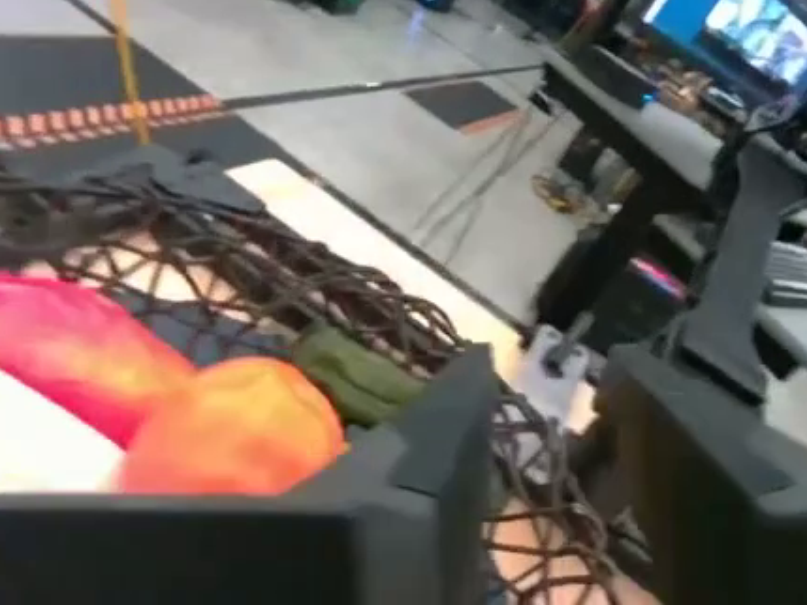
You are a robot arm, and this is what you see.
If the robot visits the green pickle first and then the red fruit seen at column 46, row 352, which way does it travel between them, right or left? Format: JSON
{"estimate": "left"}
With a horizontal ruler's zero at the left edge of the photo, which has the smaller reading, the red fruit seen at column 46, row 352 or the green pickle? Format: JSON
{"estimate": "the red fruit"}
